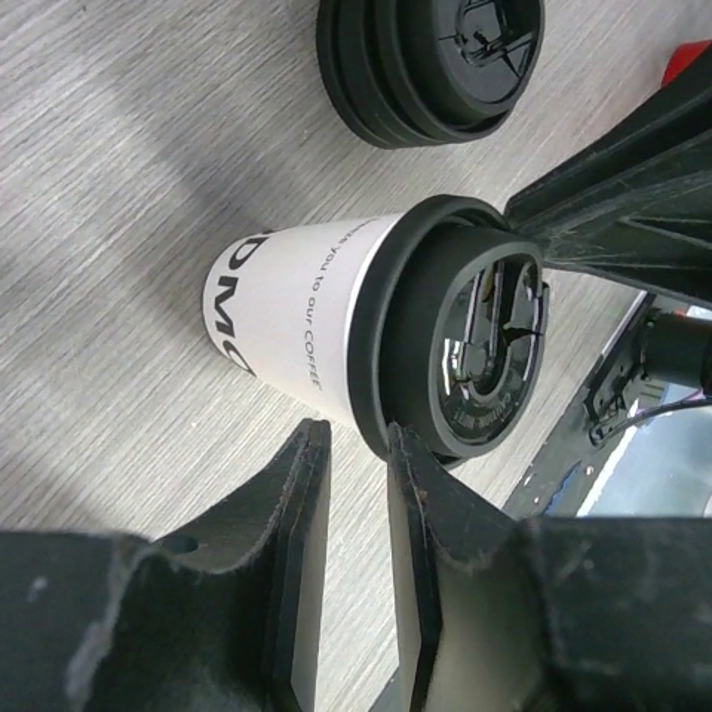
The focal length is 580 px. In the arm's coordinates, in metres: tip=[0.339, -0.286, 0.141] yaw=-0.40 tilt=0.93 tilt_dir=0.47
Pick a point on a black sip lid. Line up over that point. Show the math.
Black sip lid: pixel (419, 73)
Going straight down, the gripper lands at: (161, 353)
Error right in the image ~ 0.089 m
Error up in the image ~ 0.113 m
Image right, in the arm's axes = (cos(yaw), sin(yaw)) = (cos(-0.40), sin(-0.40)) = (0.921, -0.389)
Image up, in the arm's axes = (-sin(yaw), cos(yaw)) = (0.389, 0.921)
Move = error right * image right + error up * image up = 0.089 * (0.921, -0.389) + 0.113 * (0.389, 0.921) = (0.126, 0.069) m
Target = tip + move = (0.339, -0.286) + (0.126, 0.069) = (0.465, -0.217) m
Length of the move = sqrt(0.126**2 + 0.069**2) = 0.144 m
Lined up before the move (within 0.02 m)? 0.144 >= 0.02, so no
